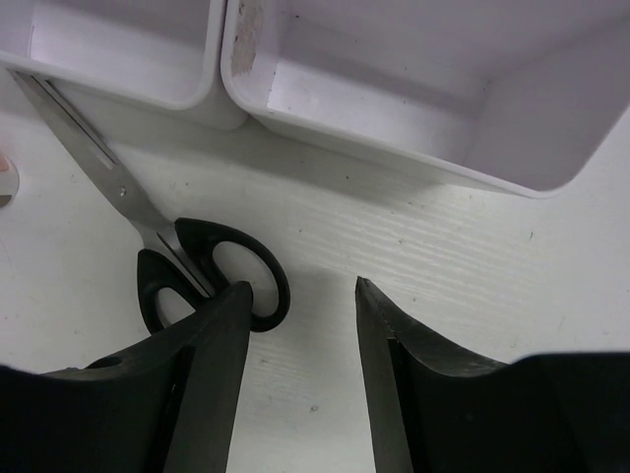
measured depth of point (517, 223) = 18 centimetres
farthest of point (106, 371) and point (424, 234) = point (424, 234)
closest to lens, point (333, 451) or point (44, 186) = point (44, 186)
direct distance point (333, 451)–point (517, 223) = 14 centimetres
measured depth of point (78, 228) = 17 centimetres
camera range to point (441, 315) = 18 centimetres
